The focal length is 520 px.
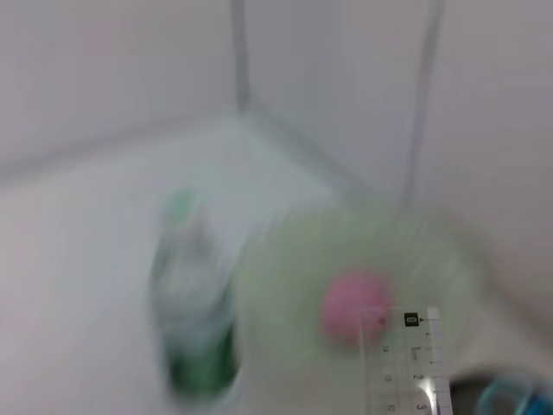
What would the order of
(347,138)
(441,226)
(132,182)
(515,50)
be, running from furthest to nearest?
1. (132,182)
2. (347,138)
3. (441,226)
4. (515,50)

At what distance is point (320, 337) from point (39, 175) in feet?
1.72

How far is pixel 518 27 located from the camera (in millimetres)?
397

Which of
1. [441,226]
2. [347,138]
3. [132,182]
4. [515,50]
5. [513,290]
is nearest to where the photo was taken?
[515,50]

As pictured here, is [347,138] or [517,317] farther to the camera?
[347,138]

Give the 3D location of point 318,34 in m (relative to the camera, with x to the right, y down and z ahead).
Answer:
(0.042, -0.205, 0.616)

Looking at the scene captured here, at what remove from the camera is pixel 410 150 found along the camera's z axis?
54.2cm

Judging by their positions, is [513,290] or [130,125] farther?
[130,125]

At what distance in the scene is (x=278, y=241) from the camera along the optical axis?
54.5 centimetres

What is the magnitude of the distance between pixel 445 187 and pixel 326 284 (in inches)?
5.99

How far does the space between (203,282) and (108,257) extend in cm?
29.7

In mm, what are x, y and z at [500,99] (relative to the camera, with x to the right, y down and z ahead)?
(178, -89, 430)

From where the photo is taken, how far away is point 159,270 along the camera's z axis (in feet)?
1.16

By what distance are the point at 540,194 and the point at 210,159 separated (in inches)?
19.32

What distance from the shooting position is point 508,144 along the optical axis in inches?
17.17

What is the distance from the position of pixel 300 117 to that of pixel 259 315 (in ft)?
1.07

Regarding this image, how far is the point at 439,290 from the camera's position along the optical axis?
0.48 metres

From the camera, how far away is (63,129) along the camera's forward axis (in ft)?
2.49

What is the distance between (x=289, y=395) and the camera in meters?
0.45

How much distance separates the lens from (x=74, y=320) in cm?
53.5

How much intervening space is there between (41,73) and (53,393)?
0.44 metres

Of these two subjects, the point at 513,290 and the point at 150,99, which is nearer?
the point at 513,290

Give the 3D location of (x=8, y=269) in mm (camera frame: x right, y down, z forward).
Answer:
(-315, 70, 608)
